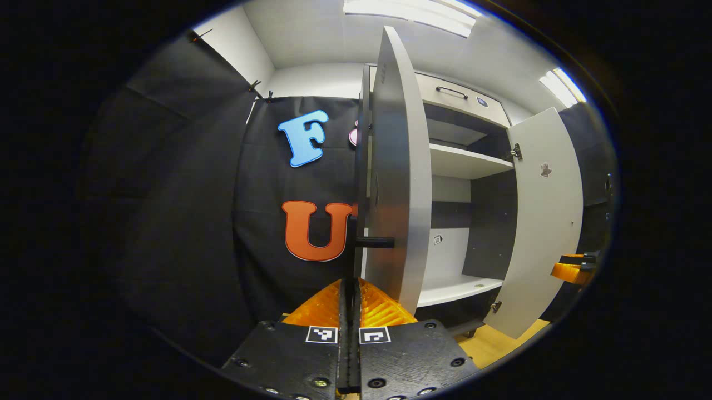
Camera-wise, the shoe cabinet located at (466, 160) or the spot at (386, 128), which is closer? spot at (386, 128)
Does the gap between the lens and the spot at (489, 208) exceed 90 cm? nope
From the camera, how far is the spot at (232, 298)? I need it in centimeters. 50.2
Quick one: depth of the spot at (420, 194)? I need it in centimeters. 13.7
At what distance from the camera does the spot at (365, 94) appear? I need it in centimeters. 32.1
